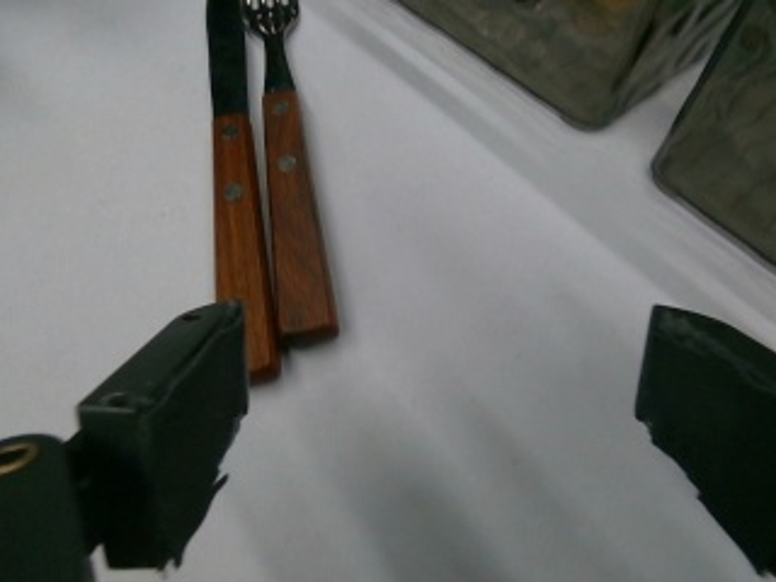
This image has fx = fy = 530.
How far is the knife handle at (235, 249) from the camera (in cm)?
15.5
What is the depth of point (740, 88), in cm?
13.4
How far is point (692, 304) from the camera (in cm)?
15.1
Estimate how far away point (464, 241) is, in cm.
16.4
